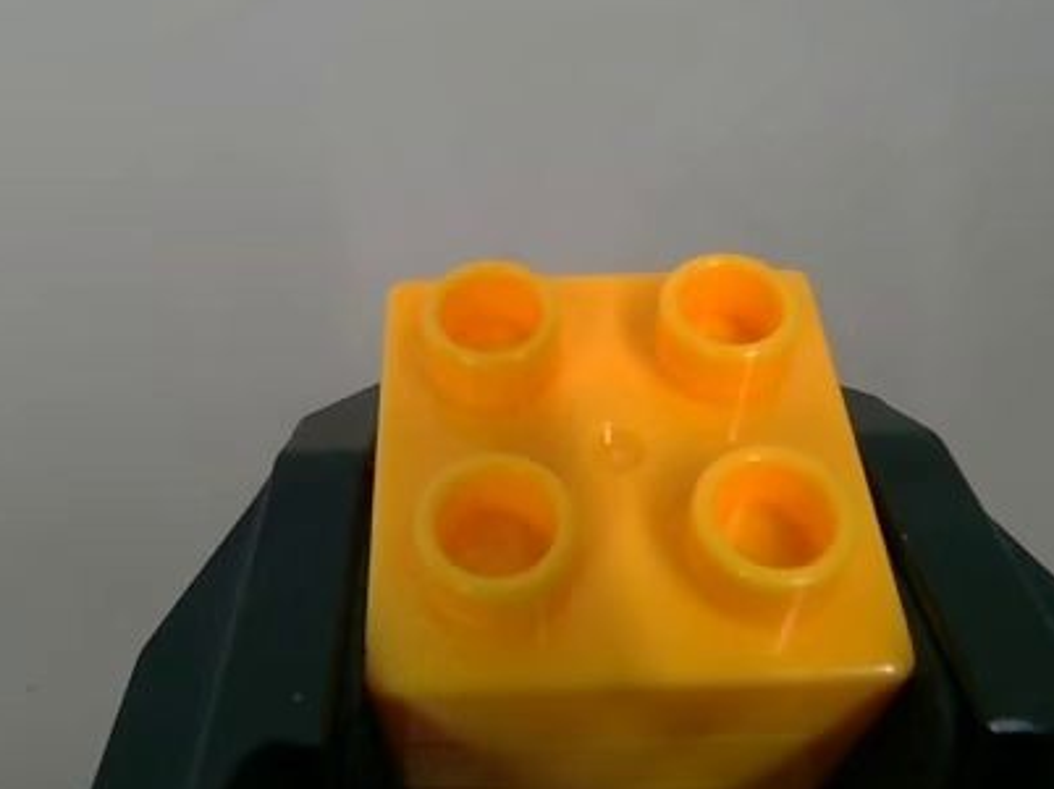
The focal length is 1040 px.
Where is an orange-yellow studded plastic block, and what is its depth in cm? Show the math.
Position in the image: (635, 630)
Opposite edges: (373, 559), (882, 548)
Apparent span = √((882 - 373)² + (559 - 548)²) = 509 px
Real span ≈ 3.2 cm
Distance from the camera = focal length × real span / apparent span = 1040 × 3.2 / 509 = 6.5 cm
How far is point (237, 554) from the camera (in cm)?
6.7
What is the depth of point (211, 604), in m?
0.06
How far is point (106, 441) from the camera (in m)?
0.11
